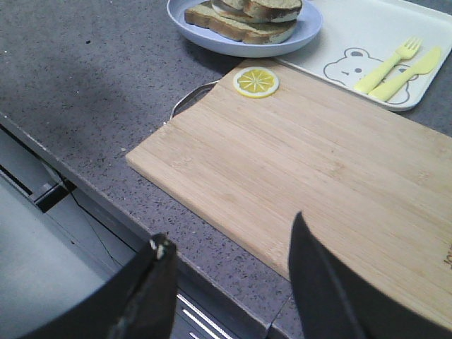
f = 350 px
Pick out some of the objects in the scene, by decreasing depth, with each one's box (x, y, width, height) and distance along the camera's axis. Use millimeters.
- white bear tray: [276, 0, 176, 111], 534 mm
- blue plate: [167, 0, 156, 58], 511 mm
- yellow plastic fork: [354, 37, 68, 57], 502 mm
- bread slice: [184, 0, 113, 44], 497 mm
- yellow plastic knife: [369, 47, 72, 55], 445 mm
- lemon slice: [233, 66, 46, 32], 439 mm
- wooden cutting board: [126, 60, 326, 269], 344 mm

